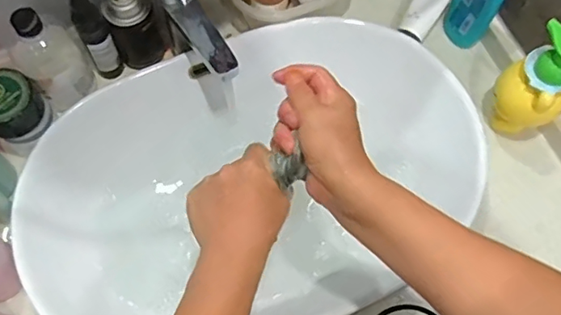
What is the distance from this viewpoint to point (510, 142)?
2.369 ft

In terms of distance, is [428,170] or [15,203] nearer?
[15,203]

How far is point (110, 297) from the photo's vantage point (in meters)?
0.62

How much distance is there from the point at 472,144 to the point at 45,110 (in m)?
0.54

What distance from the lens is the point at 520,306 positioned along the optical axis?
357 millimetres

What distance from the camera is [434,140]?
2.237 ft

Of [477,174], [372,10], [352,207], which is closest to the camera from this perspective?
[352,207]

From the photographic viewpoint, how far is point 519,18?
73.2cm

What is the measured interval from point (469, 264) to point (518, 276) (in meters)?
0.03

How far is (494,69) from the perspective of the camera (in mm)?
770

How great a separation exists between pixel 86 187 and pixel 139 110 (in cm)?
12.7

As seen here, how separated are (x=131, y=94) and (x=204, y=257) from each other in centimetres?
36.5

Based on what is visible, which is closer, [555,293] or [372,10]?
[555,293]

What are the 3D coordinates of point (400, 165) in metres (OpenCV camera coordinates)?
(0.159, 0.011, 0.704)

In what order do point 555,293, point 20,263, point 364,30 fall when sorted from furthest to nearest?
point 364,30, point 20,263, point 555,293

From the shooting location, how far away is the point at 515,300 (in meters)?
0.36

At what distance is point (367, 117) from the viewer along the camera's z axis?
723 mm

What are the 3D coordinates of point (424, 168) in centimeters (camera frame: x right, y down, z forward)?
(18.6, 1.5, 68.5)

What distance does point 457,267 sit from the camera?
1.247ft

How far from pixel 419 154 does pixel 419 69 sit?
110 millimetres

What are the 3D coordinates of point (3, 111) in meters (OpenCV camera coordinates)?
(-0.327, -0.054, 0.615)

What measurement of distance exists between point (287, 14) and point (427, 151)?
0.887 ft

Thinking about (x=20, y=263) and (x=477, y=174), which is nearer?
(x=20, y=263)
